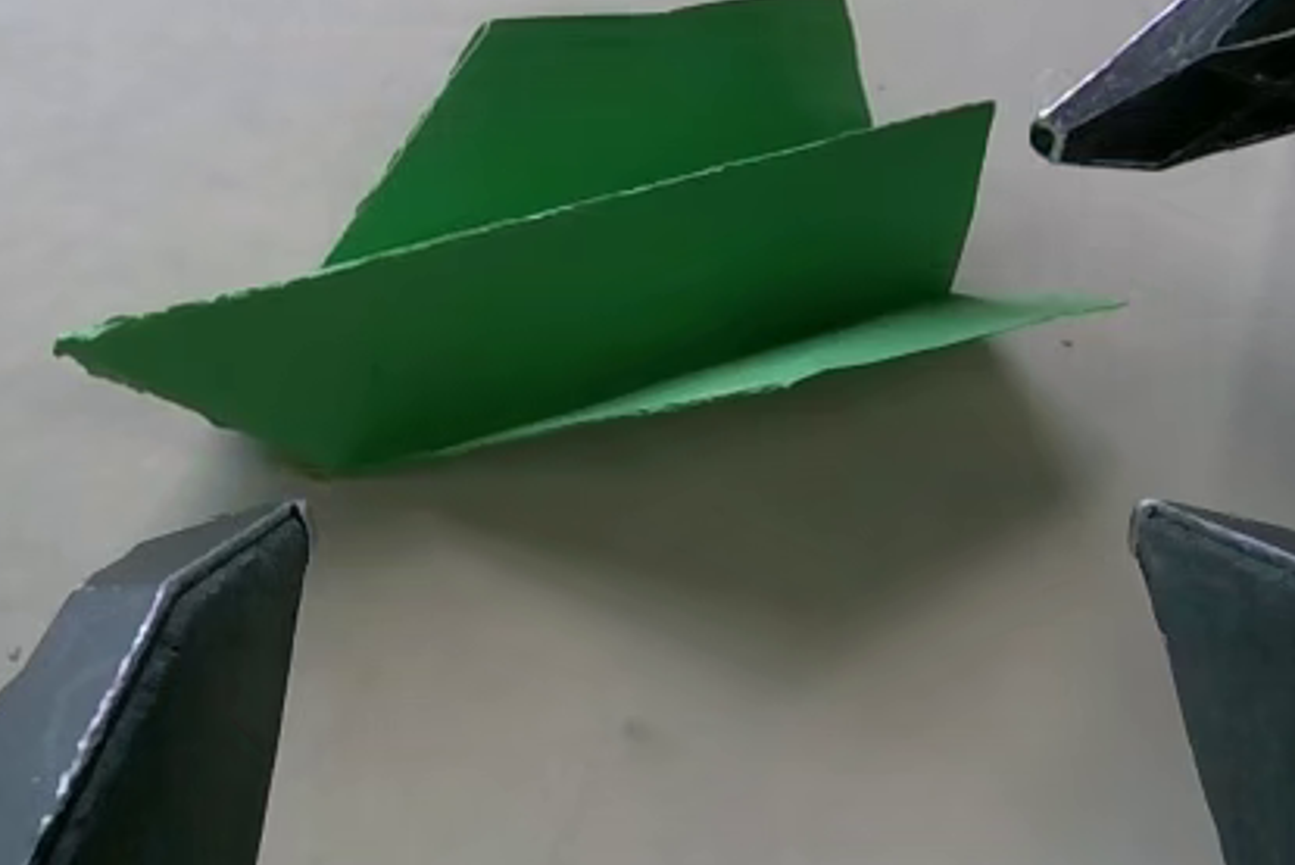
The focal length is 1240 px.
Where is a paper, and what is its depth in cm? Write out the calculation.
Location: (641, 217)
Opposite edges: (522, 24), (599, 419)
Size in pixels = √((599 - 522)² + (419 - 24)²) = 402 px
True size ≈ 5.6 cm
Depth = focal length · true size / size in pixels = 1240 · 5.6 / 402 = 17.3 cm
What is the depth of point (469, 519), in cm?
16.6
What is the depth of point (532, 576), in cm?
16.5
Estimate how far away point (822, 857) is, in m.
0.154
